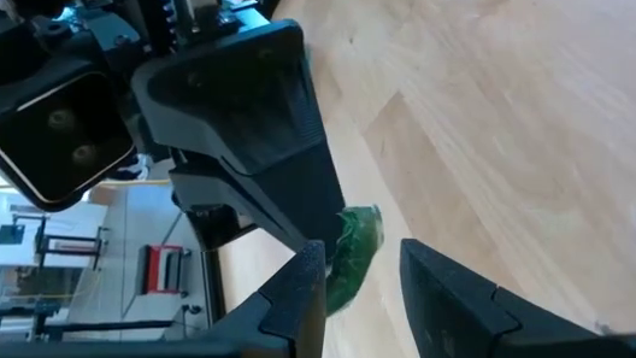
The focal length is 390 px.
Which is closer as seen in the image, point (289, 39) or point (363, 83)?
point (289, 39)

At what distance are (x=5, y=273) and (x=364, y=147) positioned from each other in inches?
190.36

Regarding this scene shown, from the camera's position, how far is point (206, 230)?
204 mm

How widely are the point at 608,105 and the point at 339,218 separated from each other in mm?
152

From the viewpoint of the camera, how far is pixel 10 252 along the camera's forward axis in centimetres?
396.6

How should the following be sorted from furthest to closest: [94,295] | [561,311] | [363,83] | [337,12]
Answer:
[94,295] > [337,12] > [363,83] > [561,311]

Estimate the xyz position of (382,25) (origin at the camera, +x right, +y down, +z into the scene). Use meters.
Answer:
(0.054, -0.129, 0.330)

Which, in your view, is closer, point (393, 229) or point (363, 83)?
point (393, 229)

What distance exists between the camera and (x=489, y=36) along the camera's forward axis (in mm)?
241

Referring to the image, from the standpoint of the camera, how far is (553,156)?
0.197 m

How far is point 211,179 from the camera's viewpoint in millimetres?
146

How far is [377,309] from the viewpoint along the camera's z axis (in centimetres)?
28.0

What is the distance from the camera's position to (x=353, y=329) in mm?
296

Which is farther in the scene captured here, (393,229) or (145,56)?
(393,229)

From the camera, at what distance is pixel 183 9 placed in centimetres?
12.3

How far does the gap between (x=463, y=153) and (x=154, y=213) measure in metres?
4.211

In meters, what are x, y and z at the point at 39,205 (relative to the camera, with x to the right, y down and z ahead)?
(-0.103, 0.010, 0.144)

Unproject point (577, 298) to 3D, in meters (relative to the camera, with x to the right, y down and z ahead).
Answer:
(0.121, 0.055, 0.177)

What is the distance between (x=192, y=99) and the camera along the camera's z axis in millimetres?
126

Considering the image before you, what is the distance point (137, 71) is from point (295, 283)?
8.3 cm

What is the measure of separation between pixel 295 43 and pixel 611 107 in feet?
0.499

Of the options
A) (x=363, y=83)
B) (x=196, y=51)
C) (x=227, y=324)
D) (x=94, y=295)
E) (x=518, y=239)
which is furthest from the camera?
(x=94, y=295)

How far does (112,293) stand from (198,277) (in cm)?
149.7
